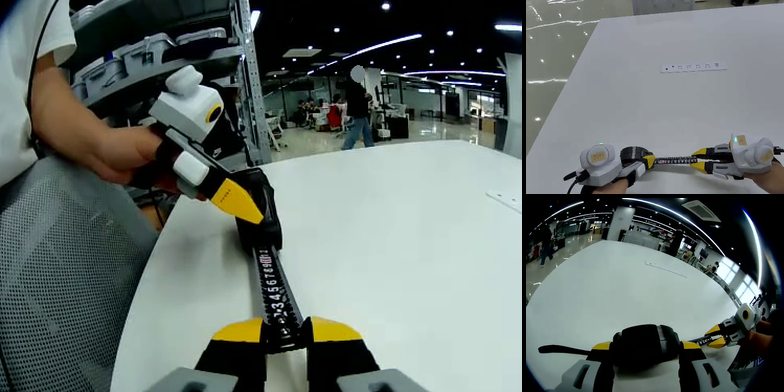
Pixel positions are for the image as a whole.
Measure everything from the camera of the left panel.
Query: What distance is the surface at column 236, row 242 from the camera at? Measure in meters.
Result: 0.282 meters, roughly.
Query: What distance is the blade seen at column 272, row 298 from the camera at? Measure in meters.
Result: 0.136 meters, roughly.
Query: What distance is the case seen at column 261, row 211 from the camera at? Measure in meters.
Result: 0.228 meters, roughly.
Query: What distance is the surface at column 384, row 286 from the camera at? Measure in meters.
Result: 0.161 meters, roughly.
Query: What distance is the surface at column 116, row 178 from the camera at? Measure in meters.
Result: 0.227 meters, roughly.
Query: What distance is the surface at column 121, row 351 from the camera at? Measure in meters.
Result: 0.137 meters, roughly.
